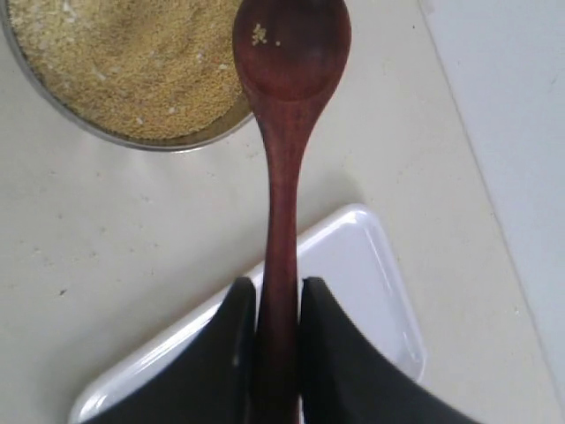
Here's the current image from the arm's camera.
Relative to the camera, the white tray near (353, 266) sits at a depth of 36.0 cm.
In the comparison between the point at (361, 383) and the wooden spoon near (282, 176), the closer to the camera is the point at (361, 383).
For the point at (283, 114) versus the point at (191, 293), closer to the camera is the point at (283, 114).
